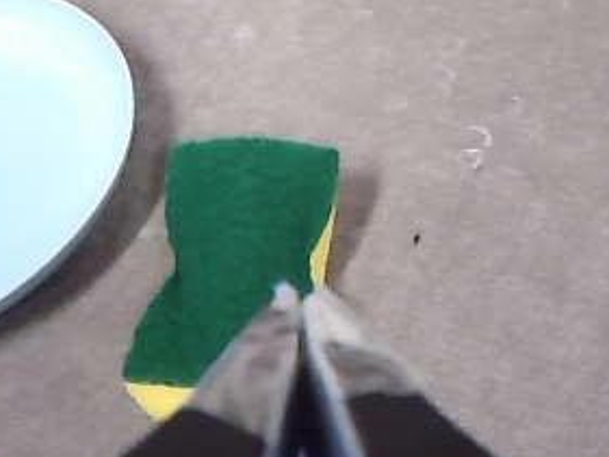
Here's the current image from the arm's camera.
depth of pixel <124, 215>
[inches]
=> 15.8 in
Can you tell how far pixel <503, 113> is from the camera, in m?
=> 0.406 m
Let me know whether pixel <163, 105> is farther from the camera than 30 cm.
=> yes
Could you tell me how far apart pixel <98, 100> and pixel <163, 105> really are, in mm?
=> 29 mm
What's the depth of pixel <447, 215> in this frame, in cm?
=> 38.0 cm
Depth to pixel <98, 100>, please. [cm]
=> 42.6 cm
